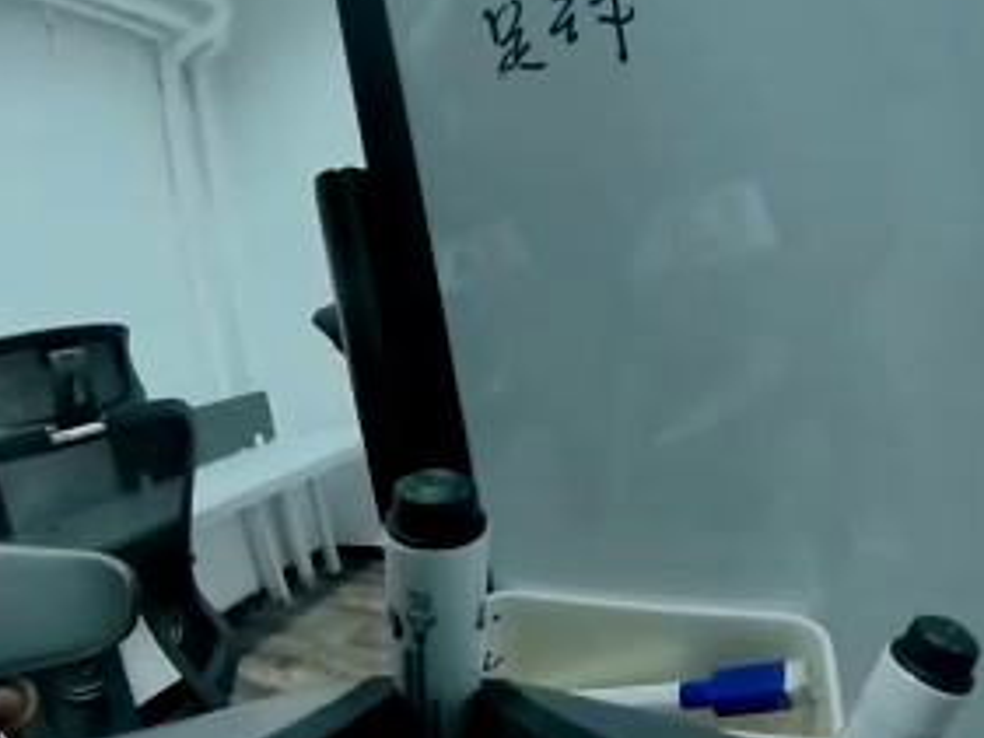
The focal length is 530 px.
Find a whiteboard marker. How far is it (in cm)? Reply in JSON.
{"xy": [439, 669], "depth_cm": 9.4}
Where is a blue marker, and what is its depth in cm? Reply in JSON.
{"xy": [737, 694], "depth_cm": 13.7}
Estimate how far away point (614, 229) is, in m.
0.146
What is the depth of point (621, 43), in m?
0.128
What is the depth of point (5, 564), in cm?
8.9
